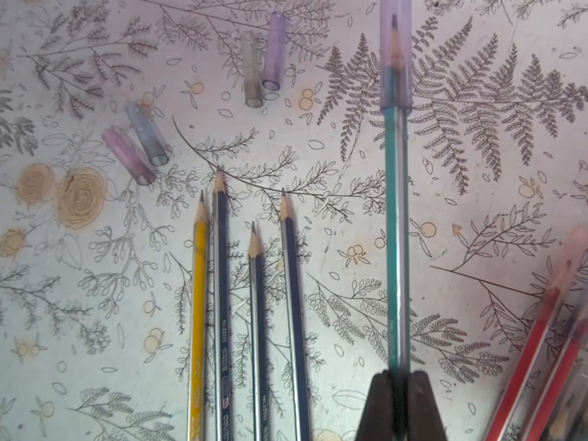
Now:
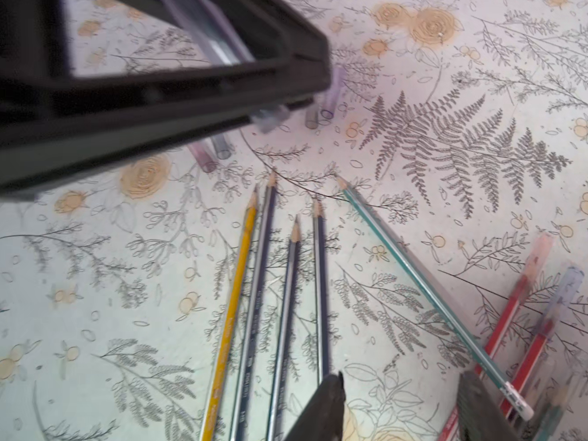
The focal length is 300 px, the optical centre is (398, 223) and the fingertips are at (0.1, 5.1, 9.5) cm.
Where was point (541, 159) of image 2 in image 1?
[555, 96]
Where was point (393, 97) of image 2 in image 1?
[351, 44]
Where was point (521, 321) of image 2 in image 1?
[540, 317]
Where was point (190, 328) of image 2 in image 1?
[160, 369]
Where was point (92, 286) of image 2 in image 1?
[52, 334]
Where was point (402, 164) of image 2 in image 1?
[373, 136]
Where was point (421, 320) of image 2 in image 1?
[416, 331]
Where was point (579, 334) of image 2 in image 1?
out of view
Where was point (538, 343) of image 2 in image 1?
[572, 349]
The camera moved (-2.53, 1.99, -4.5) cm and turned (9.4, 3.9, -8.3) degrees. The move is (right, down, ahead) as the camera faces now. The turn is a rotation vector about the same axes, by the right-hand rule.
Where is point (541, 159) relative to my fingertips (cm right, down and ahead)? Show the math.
Match in image 1: (555, 96)
Lens distortion: small, but non-square pixels can throw off triangulation
Depth: about 22.6 cm
Right of the camera: about 10.8 cm
Down from the camera: about -4.5 cm
From the fingertips = (right, down, depth) - fingertips = (10.8, -4.5, 22.6) - (0.1, 5.1, 9.5) = (10.7, -9.6, 13.1) cm
Between the fingers? no
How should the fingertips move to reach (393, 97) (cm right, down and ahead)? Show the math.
Match in image 1: (351, 44)
Lens distortion: small
Without the rotation = (351, 44) rotated by (-9.4, -3.9, 8.3) degrees = (356, 98)
Disparity in x = 356 - 393 = -37 px
Pixels from centre = 356 - 398 = -42 px
Depth = (focal length * move right - pixels from centre * move ahead) / disparity = (300 * (-2.53) - (-42) * (-4.5)) / (-37) = (-759 - 189) / (-37) = -948 / (-37) = 25.6 cm
Right of the camera: about -0.5 cm
Down from the camera: about -10.1 cm
From the fingertips = (right, down, depth) - fingertips = (-0.5, -10.1, 25.6) - (0.1, 5.1, 9.5) = (-0.6, -15.2, 16.1) cm
Between the fingers? no
